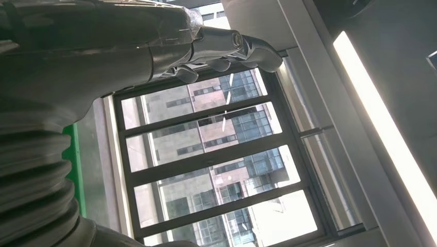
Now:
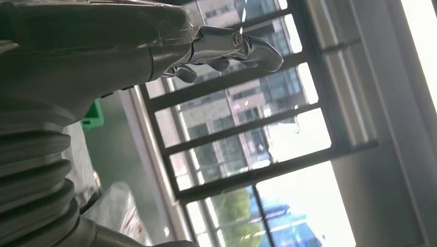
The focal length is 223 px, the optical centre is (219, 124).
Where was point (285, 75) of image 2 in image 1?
[267, 151]
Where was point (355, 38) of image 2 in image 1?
[328, 124]
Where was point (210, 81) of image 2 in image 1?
[194, 156]
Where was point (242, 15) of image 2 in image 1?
[227, 97]
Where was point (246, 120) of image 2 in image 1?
[229, 195]
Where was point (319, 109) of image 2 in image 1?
[301, 190]
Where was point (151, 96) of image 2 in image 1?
[132, 170]
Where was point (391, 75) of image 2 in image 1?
[365, 159]
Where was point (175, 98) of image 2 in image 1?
[157, 173]
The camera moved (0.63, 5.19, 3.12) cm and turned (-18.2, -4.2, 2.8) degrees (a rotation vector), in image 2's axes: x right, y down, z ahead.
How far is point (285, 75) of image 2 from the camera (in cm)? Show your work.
Match in image 1: (267, 151)
Lens distortion: small
Without the rotation = (267, 151) rotated by (18.2, 4.2, -2.8) degrees = (285, 76)
Parallax in y = 76 - 75 = 1 px, too small to triangulate
Depth by eye ≈ 267.5 cm
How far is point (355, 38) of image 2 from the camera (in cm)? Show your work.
Match in image 1: (328, 124)
Lens distortion: small
Without the rotation = (328, 124) rotated by (18.2, 4.2, -2.8) degrees = (354, 43)
Parallax in y = 43 - 38 = 5 px, too small to triangulate
Depth by eye ≈ 249.5 cm
